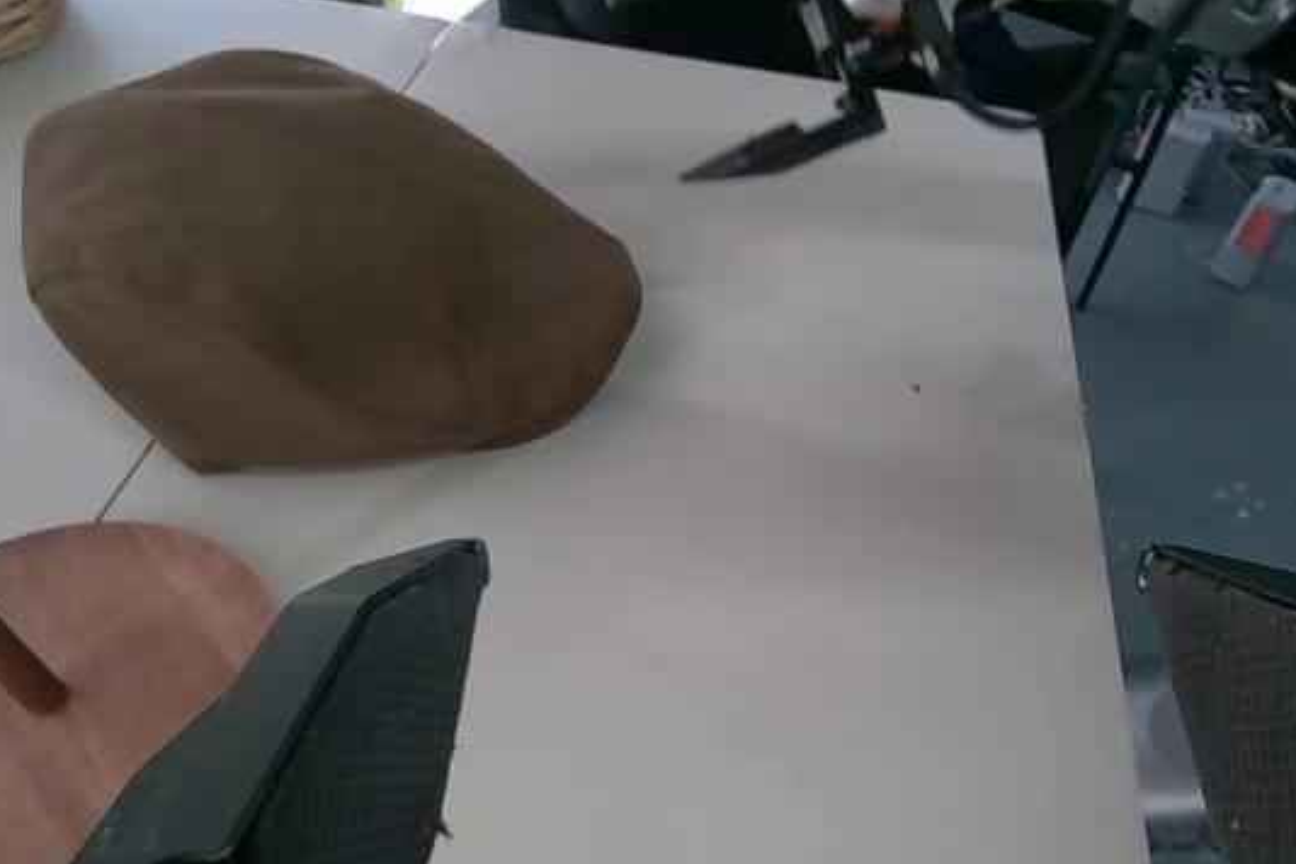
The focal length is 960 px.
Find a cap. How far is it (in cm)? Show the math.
Position in the image: (314, 280)
Opposite edges: (25, 272), (617, 241)
Span in pixels = √((617 − 25)² + (272 − 241)²) = 593 px
True span ≈ 22.2 cm
Depth = focal length × true span ÷ span in pixels = 960 × 22.2 ÷ 593 = 35.9 cm
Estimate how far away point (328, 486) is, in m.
0.360
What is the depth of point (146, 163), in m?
0.342
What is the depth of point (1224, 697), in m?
0.087
